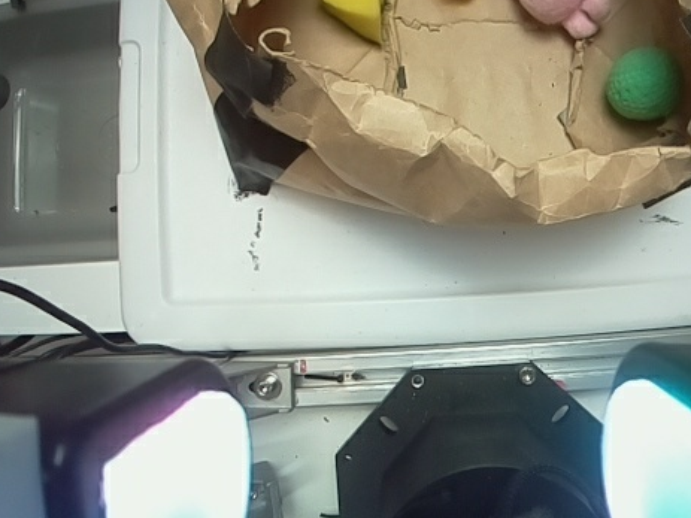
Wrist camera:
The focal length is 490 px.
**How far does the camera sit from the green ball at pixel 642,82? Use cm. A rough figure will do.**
26

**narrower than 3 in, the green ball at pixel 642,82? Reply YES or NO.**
YES

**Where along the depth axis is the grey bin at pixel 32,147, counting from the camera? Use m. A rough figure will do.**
0.31

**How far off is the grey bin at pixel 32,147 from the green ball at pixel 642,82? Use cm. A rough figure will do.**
38

